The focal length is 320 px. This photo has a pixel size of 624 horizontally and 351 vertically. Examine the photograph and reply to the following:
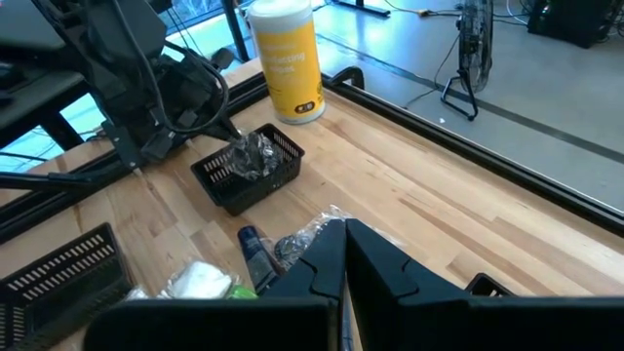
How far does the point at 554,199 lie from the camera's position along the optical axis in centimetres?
43.6

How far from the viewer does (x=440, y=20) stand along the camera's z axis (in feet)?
9.520

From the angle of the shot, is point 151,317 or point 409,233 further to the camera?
point 409,233

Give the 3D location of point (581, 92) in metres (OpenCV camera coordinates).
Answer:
(1.643, -0.526, 1.949)

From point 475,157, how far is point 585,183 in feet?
4.624

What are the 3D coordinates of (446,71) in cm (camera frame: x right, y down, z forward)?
(93.9, -76.9, 230.7)

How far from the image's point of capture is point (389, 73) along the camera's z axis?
7.904 ft

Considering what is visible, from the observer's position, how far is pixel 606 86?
195.4 centimetres

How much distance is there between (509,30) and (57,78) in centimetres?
307.3

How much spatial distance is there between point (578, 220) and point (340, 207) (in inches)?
12.54

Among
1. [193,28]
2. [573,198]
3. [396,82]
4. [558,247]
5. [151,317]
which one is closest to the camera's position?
[151,317]

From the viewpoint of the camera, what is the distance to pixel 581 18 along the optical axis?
2.310 m

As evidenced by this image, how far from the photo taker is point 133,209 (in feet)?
1.767

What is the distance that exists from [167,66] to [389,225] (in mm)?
351

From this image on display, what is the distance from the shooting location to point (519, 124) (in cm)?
182.3

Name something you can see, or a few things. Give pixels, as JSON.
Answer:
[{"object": "basket", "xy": [246, 184]}]

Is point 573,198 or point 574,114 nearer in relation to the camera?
point 573,198

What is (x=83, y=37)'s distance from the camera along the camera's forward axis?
1.103 feet
